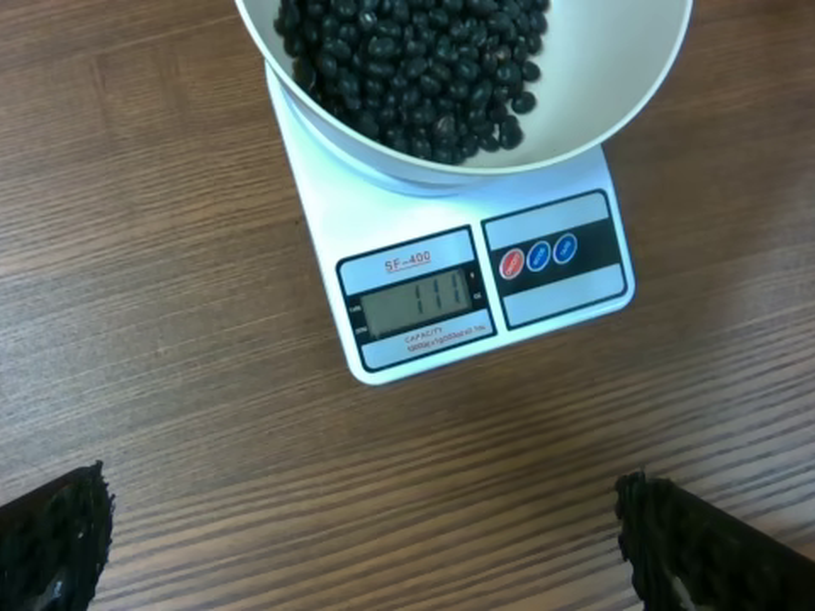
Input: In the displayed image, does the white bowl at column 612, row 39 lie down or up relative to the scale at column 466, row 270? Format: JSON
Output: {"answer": "up"}
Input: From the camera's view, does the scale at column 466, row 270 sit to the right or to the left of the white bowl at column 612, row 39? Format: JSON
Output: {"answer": "left"}
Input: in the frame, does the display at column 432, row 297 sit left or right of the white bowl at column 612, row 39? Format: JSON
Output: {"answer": "left"}
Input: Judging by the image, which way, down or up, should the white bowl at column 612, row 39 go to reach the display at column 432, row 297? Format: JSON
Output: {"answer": "down"}
